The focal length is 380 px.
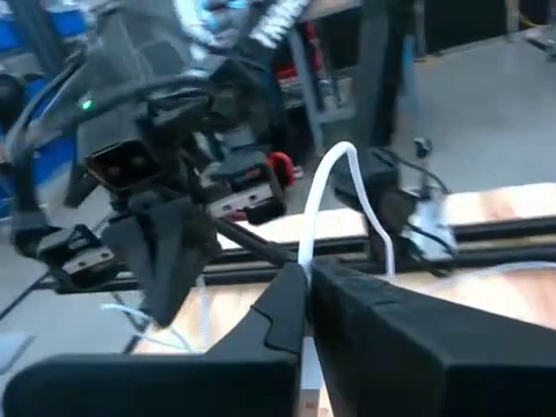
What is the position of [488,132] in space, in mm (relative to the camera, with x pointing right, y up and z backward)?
(1294, 467, -2351)

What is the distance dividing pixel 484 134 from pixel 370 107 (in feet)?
7.365

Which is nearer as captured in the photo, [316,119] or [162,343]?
[162,343]

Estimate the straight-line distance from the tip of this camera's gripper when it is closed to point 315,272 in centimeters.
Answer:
1.5

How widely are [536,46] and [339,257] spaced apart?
12.976 ft

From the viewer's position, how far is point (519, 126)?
2.291 metres

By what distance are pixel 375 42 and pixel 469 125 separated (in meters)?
2.409

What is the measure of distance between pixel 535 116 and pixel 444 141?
55.3cm

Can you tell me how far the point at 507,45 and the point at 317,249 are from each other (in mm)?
4128

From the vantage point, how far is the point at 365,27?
1.381 feet

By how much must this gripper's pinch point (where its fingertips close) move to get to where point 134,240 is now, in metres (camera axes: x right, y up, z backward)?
(-0.104, -0.003, -0.143)

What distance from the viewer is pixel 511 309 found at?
0.422 meters

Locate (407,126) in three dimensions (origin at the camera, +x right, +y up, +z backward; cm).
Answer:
(93.9, 59.5, -277.5)

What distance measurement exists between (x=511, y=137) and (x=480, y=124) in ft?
0.973

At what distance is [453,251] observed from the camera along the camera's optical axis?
489 mm

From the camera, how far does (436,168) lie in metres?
2.160

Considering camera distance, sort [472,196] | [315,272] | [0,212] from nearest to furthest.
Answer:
1. [315,272]
2. [472,196]
3. [0,212]

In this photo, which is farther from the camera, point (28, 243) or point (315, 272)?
point (28, 243)

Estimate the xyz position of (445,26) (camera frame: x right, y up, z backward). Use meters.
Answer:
(1.563, 1.706, -3.555)

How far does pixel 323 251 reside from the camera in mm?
583

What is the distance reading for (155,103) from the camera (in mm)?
243

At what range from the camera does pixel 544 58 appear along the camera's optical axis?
3142mm

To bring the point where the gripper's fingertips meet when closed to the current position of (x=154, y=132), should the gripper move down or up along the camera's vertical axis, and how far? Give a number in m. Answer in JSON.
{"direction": "up", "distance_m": 0.069}

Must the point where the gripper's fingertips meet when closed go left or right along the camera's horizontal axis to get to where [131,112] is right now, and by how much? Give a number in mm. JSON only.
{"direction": "left", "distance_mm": 101}

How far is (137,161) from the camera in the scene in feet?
0.812

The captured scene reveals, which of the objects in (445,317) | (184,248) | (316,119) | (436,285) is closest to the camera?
(445,317)

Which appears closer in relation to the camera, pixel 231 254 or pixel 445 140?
pixel 231 254
